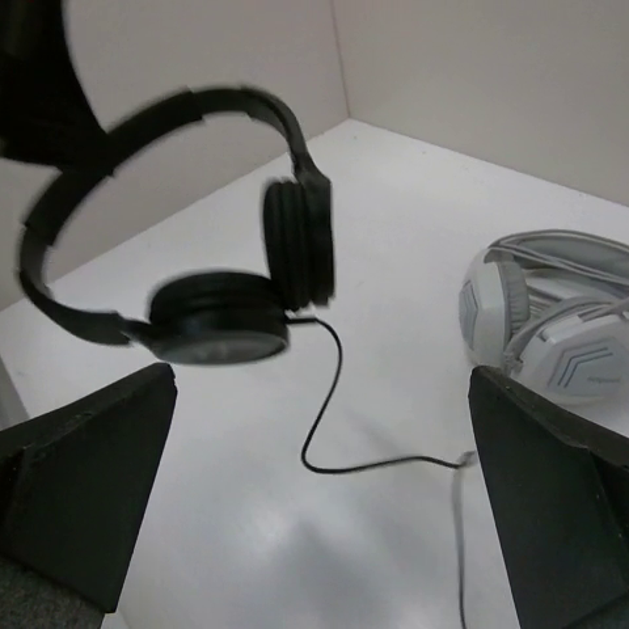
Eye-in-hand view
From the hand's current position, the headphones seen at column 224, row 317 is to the left.
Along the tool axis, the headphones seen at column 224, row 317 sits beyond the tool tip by 6.5 cm.
